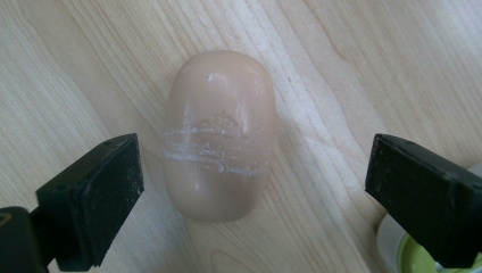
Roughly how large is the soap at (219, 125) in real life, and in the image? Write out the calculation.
Real size ≈ 8.9 cm
Opposite edges: (219, 51), (219, 221)
Size in pixels = 221 − 51 = 170 px
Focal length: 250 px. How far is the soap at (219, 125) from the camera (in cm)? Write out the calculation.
Depth = focal length × real size / size in pixels = 250 × 8.9 / 170 = 13.1 cm
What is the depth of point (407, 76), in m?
0.147
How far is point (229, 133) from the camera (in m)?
0.122
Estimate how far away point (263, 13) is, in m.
0.141
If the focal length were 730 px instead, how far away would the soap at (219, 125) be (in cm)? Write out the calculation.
Depth = focal length × real size / size in pixels = 730 × 8.9 / 170 = 38.2 cm
